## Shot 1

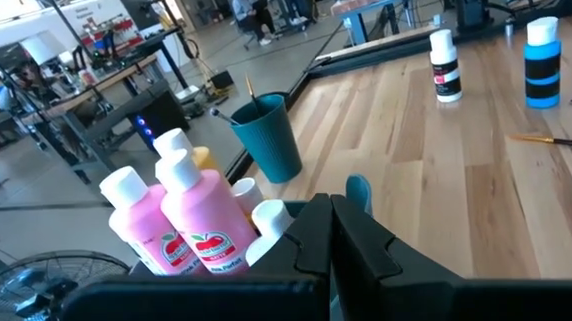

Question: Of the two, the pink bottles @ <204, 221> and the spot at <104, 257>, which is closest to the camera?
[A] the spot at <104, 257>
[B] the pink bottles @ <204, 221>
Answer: B

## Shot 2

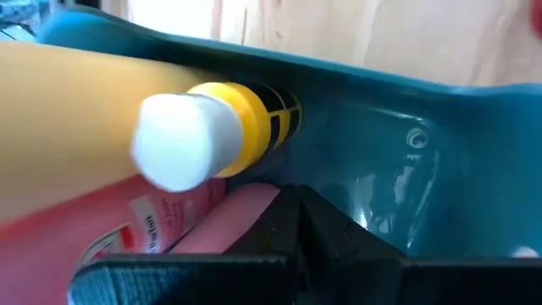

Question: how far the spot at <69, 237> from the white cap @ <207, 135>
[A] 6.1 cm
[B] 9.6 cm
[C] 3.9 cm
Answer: A

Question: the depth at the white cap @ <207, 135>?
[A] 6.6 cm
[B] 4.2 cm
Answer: A

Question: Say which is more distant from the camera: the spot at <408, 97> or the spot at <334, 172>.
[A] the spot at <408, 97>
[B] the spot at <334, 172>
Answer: B

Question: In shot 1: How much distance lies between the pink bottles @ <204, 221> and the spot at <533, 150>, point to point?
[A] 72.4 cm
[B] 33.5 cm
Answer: B

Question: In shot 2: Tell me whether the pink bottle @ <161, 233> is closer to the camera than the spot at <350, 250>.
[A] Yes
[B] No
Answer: B

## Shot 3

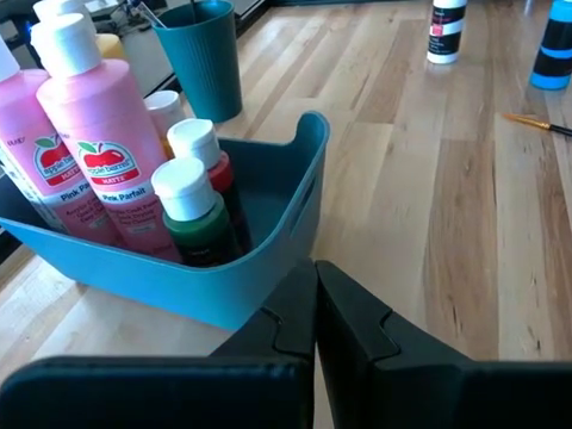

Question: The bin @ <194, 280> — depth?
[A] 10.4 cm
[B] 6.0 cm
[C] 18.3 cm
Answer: C

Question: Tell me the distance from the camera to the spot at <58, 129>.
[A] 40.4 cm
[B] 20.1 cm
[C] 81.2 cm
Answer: B

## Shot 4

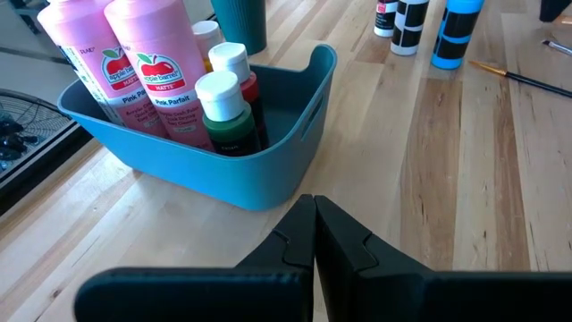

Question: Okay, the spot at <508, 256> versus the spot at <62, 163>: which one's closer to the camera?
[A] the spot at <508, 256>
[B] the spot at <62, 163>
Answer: A

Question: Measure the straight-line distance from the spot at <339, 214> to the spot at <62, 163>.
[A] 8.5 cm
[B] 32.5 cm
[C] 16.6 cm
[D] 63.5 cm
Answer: B

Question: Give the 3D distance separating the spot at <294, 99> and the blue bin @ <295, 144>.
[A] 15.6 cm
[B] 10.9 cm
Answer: B

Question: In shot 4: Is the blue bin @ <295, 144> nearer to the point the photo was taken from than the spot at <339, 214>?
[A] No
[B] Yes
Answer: A

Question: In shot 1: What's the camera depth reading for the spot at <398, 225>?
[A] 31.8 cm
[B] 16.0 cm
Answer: A

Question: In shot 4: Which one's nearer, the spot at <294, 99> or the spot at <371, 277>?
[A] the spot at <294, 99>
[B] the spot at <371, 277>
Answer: B

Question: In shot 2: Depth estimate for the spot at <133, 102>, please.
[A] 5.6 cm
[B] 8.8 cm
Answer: B

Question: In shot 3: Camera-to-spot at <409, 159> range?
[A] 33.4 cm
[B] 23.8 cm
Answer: A

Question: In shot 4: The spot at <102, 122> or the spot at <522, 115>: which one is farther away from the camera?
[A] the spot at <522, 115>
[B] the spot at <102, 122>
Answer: A

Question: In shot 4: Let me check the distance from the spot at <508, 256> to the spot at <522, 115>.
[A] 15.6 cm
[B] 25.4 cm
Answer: A

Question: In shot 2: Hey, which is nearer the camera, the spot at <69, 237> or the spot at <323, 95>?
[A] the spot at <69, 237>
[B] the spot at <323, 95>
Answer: A

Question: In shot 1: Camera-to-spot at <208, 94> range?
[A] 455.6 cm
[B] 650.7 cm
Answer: A

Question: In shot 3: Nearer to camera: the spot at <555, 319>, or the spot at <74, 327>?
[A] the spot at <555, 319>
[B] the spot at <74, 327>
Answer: A

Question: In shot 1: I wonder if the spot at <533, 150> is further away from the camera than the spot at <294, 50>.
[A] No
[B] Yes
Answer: A

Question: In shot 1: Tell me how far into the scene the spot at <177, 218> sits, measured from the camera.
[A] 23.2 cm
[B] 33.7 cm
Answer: A

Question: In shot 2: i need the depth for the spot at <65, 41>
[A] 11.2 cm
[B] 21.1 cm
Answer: A

